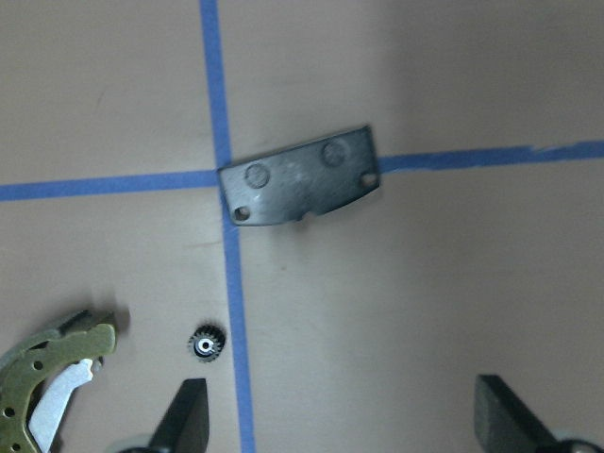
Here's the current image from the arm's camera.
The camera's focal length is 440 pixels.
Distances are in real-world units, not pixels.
the point at column 372, row 16 to the point at column 335, row 425 straight line: 26 cm.
farther one between the point at column 335, row 425 and the point at column 464, row 59: The point at column 335, row 425.
the point at column 436, row 87 z distance from camera: 26 cm.
d(the point at column 464, row 59, the point at column 439, row 87): 2 cm.
the point at column 439, row 87 z-depth: 26 cm.
